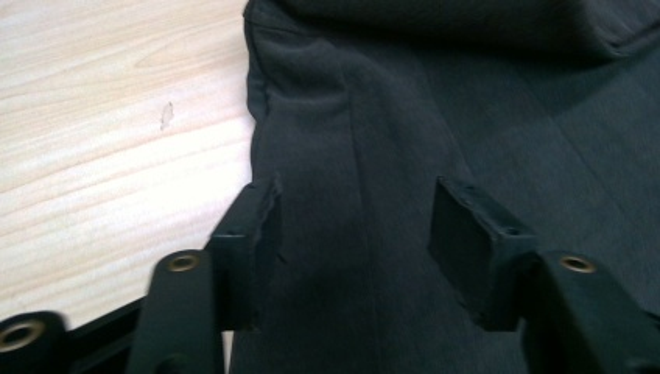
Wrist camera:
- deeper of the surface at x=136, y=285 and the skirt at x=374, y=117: skirt at x=374, y=117
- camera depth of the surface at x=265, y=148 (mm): 169
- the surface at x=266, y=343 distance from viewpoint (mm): 127
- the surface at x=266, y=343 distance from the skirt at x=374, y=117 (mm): 117
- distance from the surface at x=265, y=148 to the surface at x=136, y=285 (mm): 85
